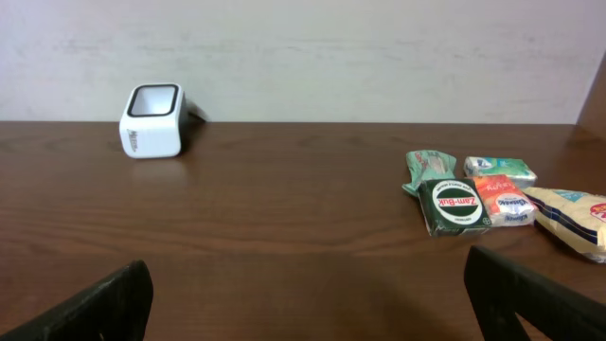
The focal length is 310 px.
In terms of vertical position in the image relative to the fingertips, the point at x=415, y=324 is further down.
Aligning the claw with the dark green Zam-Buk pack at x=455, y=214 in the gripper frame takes 6.7 inches right and 4.4 inches down.
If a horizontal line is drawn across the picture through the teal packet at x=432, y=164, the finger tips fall below it.
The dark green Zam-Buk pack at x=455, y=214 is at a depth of 13.2 inches.
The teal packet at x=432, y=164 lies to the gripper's right.
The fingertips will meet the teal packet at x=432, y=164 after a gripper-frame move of 7.0 inches right, 3.8 inches down and 12.3 inches forward.
